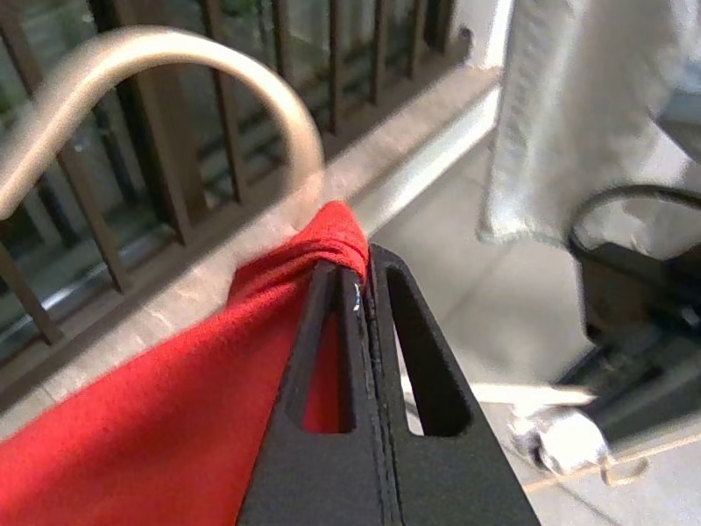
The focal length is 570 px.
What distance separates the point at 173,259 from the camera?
0.93m

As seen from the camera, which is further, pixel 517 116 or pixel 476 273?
pixel 476 273

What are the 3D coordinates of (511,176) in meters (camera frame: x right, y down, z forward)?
(0.230, -0.124, 0.848)

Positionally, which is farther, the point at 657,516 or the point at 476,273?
the point at 476,273

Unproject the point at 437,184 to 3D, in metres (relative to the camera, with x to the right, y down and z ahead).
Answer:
(0.228, -0.206, 1.541)

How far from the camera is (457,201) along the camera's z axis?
1.56 metres

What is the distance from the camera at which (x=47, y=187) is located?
0.75 m

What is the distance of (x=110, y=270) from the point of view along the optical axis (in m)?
0.84

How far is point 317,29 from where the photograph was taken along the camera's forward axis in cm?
103.0

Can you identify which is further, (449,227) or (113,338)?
(449,227)

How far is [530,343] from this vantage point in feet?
4.13

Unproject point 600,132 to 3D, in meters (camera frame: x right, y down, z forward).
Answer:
(0.307, -0.160, 0.734)

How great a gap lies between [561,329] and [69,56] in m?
1.08

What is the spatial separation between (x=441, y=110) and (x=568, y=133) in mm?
602

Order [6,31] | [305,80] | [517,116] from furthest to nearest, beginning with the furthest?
[305,80] → [517,116] → [6,31]

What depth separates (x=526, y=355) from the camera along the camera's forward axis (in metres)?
1.24

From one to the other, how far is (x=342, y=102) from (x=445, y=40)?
1.218ft

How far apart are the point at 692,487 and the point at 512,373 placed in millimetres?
365

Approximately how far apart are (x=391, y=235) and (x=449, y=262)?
0.530 feet

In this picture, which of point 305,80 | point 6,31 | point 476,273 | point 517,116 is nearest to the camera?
point 6,31

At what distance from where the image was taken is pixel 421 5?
122.0 centimetres

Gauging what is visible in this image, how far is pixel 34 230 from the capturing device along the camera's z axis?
0.77 metres

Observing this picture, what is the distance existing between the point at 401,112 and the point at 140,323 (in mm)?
751
